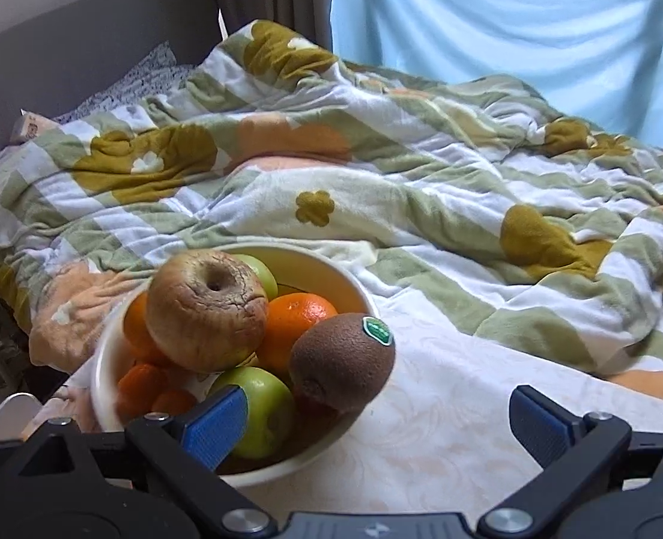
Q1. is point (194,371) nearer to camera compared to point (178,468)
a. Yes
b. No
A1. b

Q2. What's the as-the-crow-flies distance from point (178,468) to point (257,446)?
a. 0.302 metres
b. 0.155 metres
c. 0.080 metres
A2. b

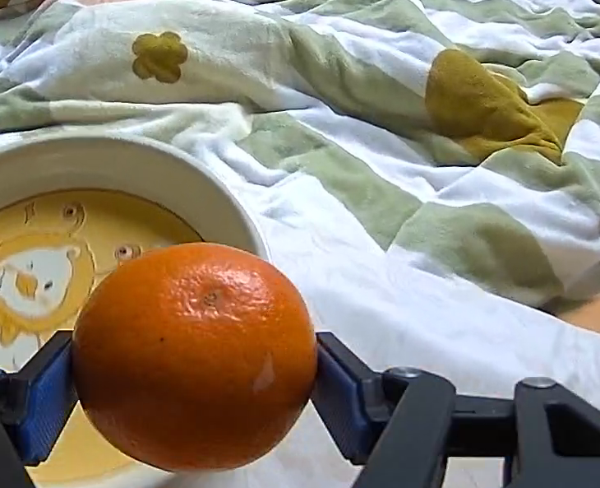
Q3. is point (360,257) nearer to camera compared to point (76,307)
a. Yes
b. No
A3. b

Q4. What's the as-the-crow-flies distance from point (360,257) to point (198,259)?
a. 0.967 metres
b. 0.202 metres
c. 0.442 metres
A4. b

